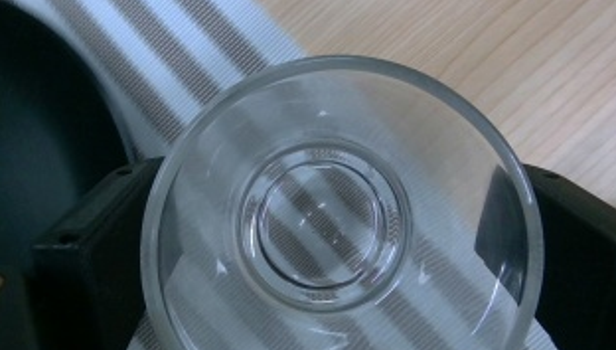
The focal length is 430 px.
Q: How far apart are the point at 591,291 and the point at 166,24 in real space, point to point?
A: Around 18.6 centimeters.
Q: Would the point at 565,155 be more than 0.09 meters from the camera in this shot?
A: Yes.
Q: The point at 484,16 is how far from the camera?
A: Around 18.1 centimeters.
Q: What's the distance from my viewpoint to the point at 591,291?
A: Around 7.5 centimeters.
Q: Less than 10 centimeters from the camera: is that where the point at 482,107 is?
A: No.
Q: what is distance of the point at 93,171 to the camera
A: Around 17.9 centimeters.
